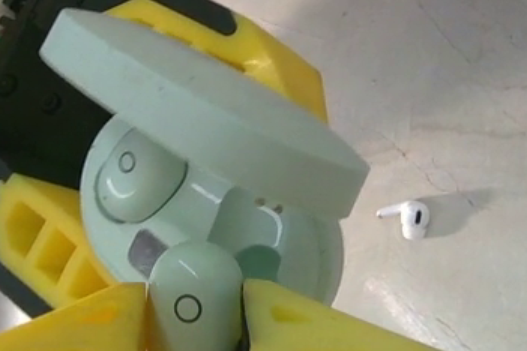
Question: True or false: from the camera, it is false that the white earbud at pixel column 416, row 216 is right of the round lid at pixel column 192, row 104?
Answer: false

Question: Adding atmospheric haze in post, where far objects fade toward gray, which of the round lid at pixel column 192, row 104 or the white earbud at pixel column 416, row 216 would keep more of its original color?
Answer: the round lid

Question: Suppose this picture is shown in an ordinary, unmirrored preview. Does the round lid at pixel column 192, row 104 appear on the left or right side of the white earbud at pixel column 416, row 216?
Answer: left

